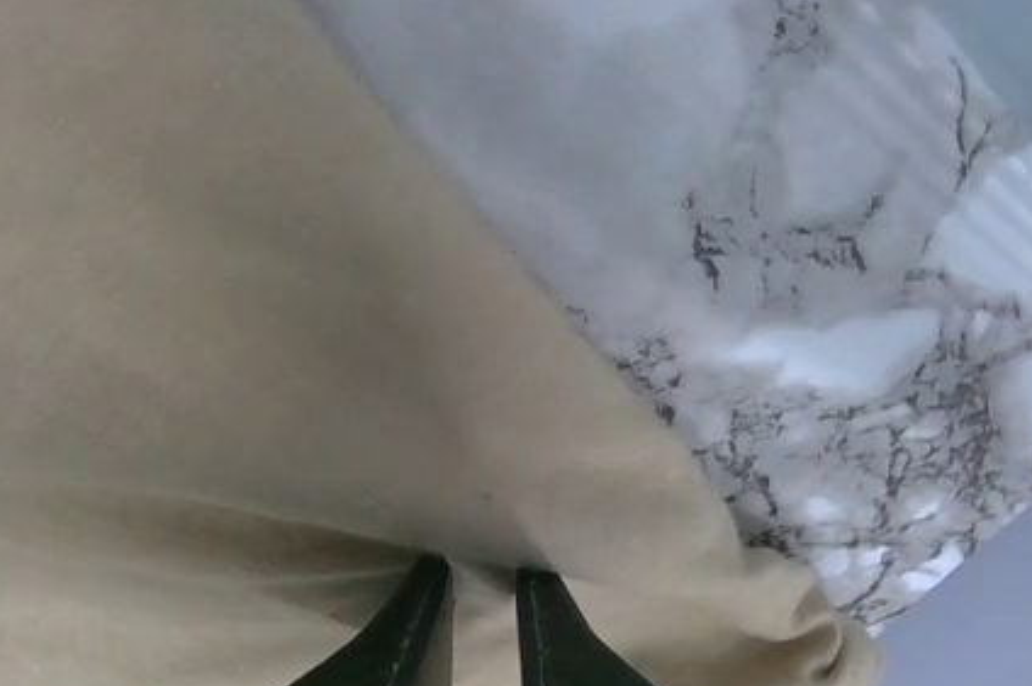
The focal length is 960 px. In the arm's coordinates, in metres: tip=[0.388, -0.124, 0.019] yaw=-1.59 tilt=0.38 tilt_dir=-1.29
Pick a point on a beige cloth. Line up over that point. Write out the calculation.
Beige cloth: at (122, 329)
Spot straight below the gripper: (481, 570)
Gap right in the picture ≈ -0.038 m
Gap up in the picture ≈ 0.054 m
Picture right, in the arm's axes = (cos(yaw), sin(yaw)) = (cos(-1.59), sin(-1.59)) = (-0.019, -1.000)
Picture up, in the arm's axes = (-sin(yaw), cos(yaw)) = (1.000, -0.019)
Move = gap right × picture right + gap up × picture up = -0.038 × (-0.019, -1.000) + 0.054 × (1.000, -0.019) = (0.055, 0.037) m
New position = tip + move = (0.388, -0.124) + (0.055, 0.037) = (0.443, -0.087) m
Length of the move = √(0.055² + 0.037²) = 0.066 m
Lined up before the move (within 0.02 m)? 0.066 ≥ 0.02, so no
